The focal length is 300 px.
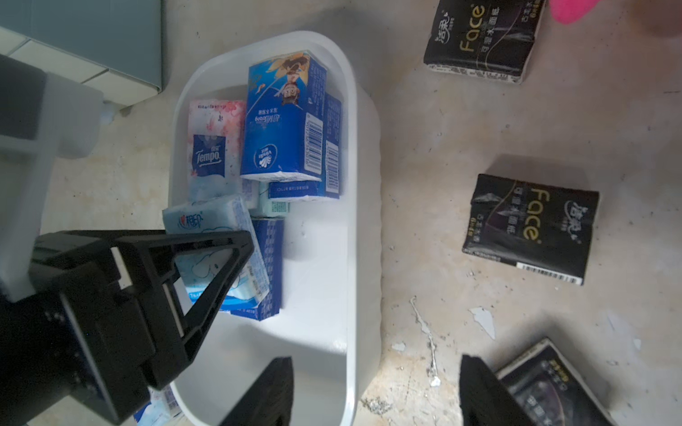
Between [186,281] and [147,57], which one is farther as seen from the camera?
[147,57]

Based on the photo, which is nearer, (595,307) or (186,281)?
(595,307)

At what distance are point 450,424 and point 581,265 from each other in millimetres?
128

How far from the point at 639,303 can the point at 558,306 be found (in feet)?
0.122

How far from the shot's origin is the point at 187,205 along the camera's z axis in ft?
0.686

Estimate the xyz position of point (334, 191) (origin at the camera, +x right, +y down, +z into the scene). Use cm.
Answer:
(-0.3, -1.5, 22.9)

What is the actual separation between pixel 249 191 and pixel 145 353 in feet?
0.383

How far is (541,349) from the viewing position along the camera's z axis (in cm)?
16.0

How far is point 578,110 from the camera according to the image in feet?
0.545

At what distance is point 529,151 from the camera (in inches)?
7.01

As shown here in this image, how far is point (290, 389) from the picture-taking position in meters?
0.099

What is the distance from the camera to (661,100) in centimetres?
14.8

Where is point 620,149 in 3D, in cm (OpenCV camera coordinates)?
(15.6, -3.3, 15.6)

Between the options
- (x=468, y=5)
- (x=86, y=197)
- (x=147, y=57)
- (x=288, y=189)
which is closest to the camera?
(x=468, y=5)

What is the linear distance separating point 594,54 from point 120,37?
0.411 m

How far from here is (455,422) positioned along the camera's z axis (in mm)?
197

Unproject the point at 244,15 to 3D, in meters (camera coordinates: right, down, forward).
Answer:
(-0.095, -0.184, 0.304)

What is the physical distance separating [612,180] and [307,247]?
0.680 ft

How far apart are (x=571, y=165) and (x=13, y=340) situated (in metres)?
0.261

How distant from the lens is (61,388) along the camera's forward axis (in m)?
0.122

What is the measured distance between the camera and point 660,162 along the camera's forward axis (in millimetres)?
148

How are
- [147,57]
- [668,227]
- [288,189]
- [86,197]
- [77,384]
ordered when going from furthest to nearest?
[86,197]
[147,57]
[288,189]
[668,227]
[77,384]

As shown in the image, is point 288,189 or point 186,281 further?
point 288,189
